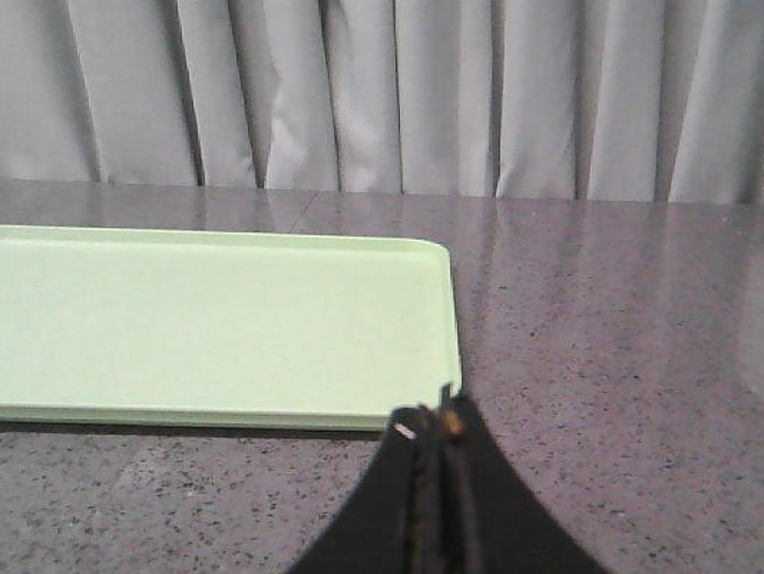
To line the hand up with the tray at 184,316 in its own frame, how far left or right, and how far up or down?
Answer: 14.9 cm left, then 10.9 cm down
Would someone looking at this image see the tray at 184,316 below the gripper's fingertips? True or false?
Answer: False
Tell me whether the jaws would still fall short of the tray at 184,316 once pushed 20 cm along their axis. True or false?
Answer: True
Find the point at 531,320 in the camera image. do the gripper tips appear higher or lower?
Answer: Lower
